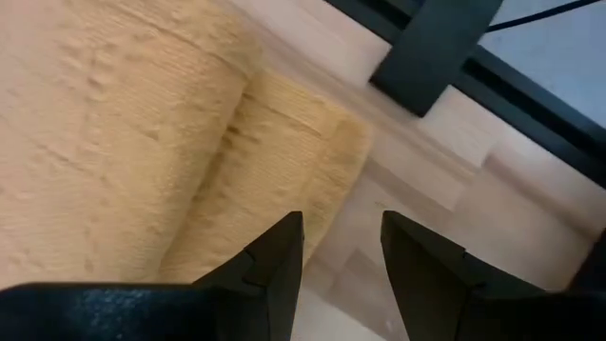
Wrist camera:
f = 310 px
[request] Need the closer of the surface at (332, 101) and the surface at (439, 273) to the camera.
[reply] the surface at (439, 273)
[request] camera to the surface at (134, 123) distance pls
Roughly is fine.
[reply] roughly 0.12 meters
[request] Camera distance of the surface at (349, 68)? Roughly is fine.
[reply] roughly 0.14 meters
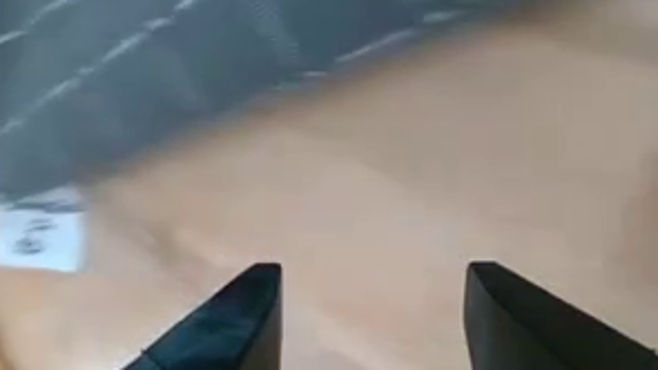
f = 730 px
[request] Need the closer of the surface at (186, 201) and the surface at (329, 313) to the camera.
[reply] the surface at (329, 313)
[request] camera to the surface at (208, 114) distance pls
Roughly is fine.
[reply] roughly 0.18 meters
[request] Camera distance of the surface at (279, 170)? Roughly is fine.
[reply] roughly 0.20 meters
